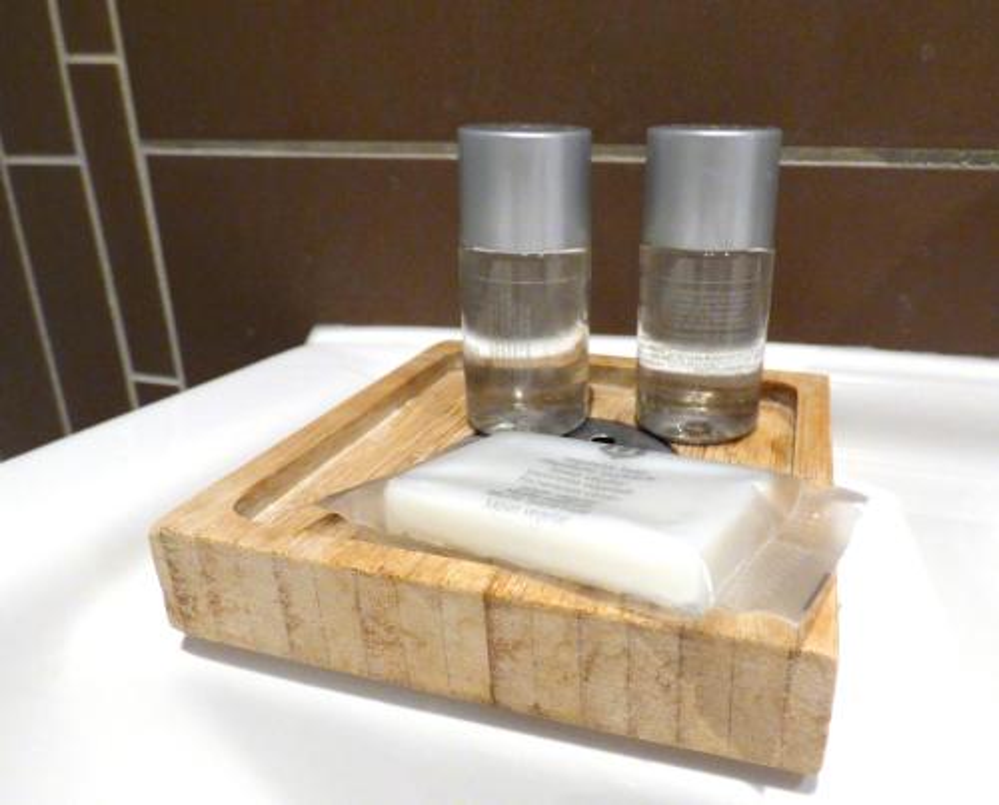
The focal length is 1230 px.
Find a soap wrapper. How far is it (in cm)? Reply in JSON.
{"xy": [620, 522], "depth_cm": 21.1}
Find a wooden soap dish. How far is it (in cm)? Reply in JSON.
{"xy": [482, 606], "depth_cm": 20.8}
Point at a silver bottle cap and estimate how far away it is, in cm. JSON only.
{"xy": [712, 186], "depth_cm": 24.6}
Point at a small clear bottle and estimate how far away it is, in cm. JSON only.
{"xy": [704, 278], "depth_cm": 25.9}
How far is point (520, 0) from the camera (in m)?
0.304
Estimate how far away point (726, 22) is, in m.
0.292
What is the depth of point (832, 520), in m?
0.226
